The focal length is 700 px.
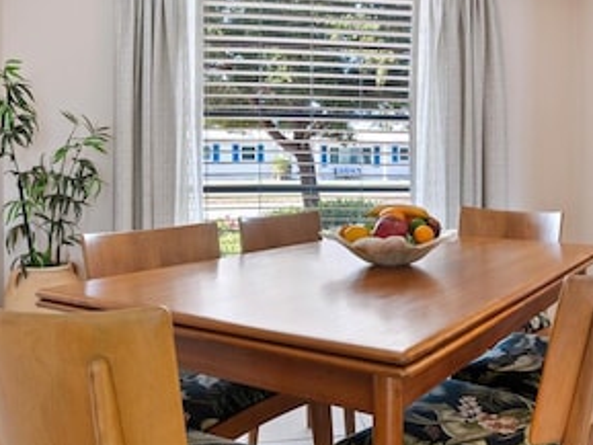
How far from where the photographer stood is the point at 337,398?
1117mm

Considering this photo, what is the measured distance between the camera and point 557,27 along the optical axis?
3.76 metres

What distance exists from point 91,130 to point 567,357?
2950mm

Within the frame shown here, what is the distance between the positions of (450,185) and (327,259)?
178 centimetres

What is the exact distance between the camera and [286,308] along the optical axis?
1343 mm

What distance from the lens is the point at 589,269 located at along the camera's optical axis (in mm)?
1869

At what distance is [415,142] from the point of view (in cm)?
373

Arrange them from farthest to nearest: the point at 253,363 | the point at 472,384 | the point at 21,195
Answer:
the point at 21,195
the point at 472,384
the point at 253,363

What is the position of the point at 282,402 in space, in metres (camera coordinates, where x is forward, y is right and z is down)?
(1.86, -0.03, 0.47)

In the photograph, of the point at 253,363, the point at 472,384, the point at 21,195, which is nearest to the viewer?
the point at 253,363

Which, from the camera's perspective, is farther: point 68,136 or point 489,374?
point 68,136

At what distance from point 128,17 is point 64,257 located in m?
1.18

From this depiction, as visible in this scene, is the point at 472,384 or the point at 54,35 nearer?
the point at 472,384

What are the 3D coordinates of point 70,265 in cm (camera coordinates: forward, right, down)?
(337, -99, 19)

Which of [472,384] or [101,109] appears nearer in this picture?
[472,384]

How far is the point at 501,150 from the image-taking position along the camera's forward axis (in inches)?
143

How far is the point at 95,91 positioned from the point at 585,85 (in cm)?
257

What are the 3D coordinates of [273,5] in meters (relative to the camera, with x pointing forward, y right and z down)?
(3.70, -0.10, -1.14)

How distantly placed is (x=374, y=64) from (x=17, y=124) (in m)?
1.76

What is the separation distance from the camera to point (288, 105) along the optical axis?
3759 millimetres

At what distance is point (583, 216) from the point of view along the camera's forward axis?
3.71 meters

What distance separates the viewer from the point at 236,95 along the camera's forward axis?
3.73 meters

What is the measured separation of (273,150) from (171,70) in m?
0.65
